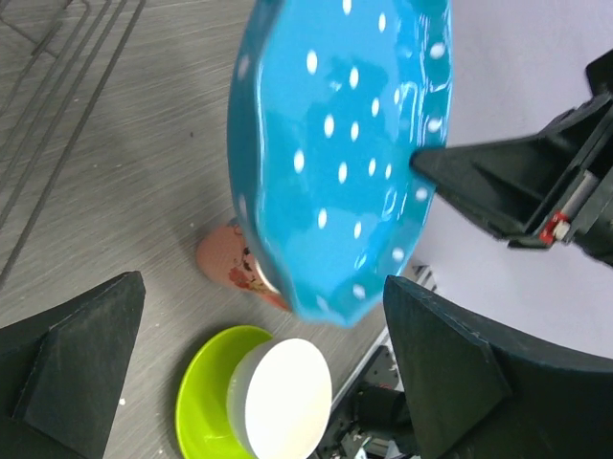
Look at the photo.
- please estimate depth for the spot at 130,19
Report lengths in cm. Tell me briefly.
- The range from the camera to the spot at 130,19 is 38.5 centimetres.
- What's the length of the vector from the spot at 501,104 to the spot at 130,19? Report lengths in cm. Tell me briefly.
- distance from the spot at 501,104 to the spot at 130,19 is roughly 49.4 centimetres
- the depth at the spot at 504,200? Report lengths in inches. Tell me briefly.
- In this image, the depth of the spot at 504,200 is roughly 10.8 inches.
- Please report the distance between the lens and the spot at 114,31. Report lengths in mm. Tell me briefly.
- In camera coordinates, the spot at 114,31 has a depth of 371 millimetres.
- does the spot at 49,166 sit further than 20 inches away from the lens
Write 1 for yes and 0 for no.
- 0
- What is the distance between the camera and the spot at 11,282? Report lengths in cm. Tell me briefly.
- The z-distance from the camera to the spot at 11,282 is 28.6 centimetres.
